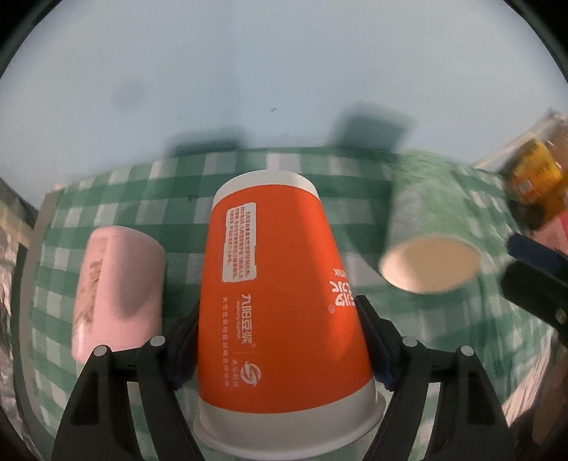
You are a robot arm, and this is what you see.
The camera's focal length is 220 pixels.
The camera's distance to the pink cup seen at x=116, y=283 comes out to 11 cm.
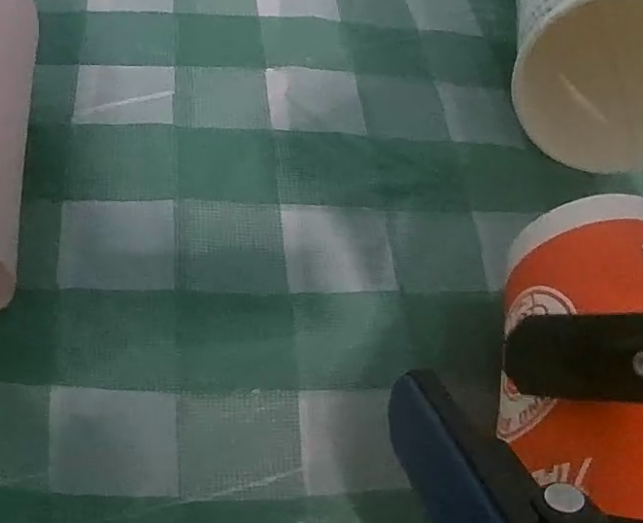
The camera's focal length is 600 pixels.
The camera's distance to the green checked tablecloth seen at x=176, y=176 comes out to 19 cm.
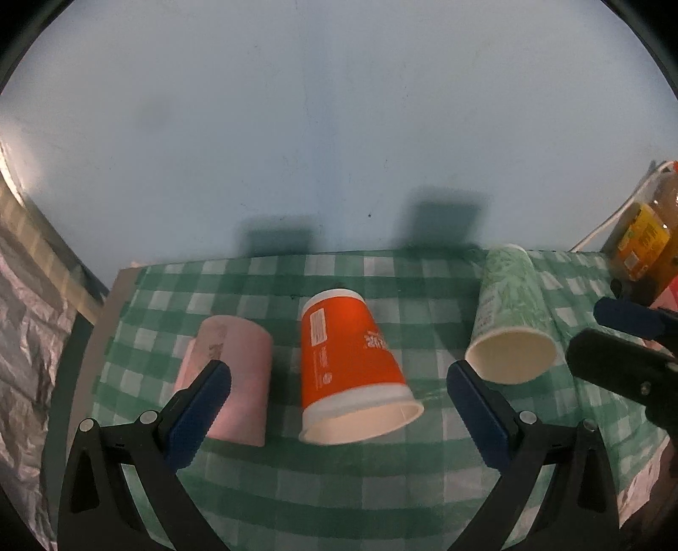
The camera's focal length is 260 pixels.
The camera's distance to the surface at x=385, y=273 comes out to 30 cm.
